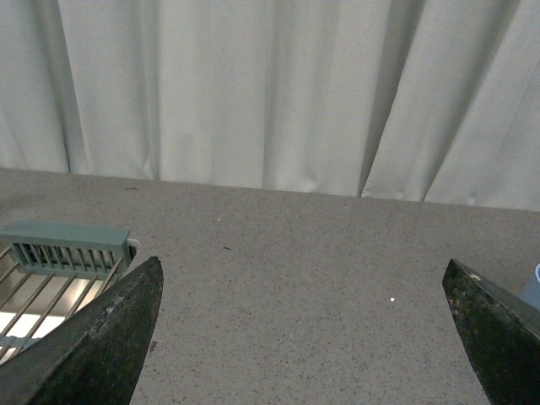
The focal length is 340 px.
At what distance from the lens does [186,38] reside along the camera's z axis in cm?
52.4

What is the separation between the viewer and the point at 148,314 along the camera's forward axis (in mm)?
89

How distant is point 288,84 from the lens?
0.561m

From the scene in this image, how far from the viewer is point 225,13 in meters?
0.499

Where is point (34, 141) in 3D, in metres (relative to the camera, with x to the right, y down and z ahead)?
(-0.448, -0.127, 0.636)

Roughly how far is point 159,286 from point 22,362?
0.040 m

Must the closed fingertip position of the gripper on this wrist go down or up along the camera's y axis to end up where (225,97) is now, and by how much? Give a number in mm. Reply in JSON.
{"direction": "up", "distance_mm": 208}

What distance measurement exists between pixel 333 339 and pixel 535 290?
233 mm

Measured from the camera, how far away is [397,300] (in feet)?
1.476

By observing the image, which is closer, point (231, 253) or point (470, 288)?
point (470, 288)

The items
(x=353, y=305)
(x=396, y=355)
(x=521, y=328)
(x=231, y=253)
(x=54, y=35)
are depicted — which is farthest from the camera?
(x=54, y=35)

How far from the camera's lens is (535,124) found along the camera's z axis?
0.568 m

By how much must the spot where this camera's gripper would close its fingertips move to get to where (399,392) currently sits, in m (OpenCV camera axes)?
(0.126, 0.171, 0.245)

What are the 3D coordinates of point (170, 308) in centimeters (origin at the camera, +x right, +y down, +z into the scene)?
(-12.2, 12.4, 41.5)

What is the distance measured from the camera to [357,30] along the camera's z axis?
0.496 m

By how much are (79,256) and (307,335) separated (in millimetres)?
367

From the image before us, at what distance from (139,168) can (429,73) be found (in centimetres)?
54.3

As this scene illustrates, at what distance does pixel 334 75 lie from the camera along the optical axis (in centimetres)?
53.5

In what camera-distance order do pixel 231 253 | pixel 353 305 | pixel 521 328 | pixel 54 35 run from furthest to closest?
pixel 54 35 → pixel 231 253 → pixel 353 305 → pixel 521 328

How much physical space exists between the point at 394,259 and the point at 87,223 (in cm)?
49.4

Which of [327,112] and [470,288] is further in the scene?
[327,112]

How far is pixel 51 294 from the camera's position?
480 mm

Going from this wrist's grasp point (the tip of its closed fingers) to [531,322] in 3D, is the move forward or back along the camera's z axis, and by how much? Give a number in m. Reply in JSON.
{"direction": "back", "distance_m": 0.031}

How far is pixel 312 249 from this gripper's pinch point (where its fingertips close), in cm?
42.9

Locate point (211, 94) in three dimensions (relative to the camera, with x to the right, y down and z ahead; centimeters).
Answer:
(-9.8, -19.1, 57.0)

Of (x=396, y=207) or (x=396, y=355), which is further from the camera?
(x=396, y=207)

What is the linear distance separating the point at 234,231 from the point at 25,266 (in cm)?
32.5
